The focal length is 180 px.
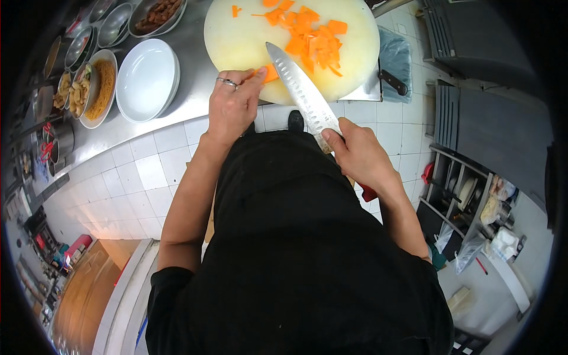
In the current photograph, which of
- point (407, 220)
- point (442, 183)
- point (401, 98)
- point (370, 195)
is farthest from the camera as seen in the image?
point (442, 183)

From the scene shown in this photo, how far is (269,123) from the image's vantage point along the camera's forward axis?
1139mm

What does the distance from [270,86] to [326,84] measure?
0.108m

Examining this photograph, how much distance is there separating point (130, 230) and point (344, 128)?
6.665 ft

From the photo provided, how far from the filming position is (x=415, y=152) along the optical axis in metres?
1.301

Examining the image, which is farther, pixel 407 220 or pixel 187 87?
pixel 187 87

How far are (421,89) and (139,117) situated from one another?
1.896 meters

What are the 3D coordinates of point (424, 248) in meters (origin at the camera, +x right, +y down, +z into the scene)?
(0.280, 0.119, 0.258)

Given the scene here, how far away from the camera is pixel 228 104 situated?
0.248 metres

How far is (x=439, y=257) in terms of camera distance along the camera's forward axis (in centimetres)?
129.2

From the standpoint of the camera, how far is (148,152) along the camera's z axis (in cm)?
110.1

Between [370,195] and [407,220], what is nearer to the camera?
[407,220]

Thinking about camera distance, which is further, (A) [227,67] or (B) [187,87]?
(B) [187,87]

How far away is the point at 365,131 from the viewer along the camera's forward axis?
247mm

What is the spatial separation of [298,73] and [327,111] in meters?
0.079

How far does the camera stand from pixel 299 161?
12.33 inches

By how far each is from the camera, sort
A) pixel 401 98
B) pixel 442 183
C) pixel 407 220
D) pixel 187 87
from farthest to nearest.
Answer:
pixel 442 183, pixel 401 98, pixel 187 87, pixel 407 220

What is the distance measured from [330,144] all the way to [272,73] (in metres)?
0.161

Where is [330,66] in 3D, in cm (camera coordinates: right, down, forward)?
(9.6, -23.6, 28.9)

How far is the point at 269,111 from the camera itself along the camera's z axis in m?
1.120

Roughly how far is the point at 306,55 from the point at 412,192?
5.843ft

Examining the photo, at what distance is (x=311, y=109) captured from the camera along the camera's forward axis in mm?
281

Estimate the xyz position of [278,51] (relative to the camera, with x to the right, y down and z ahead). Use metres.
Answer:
(-0.004, -0.233, 0.247)
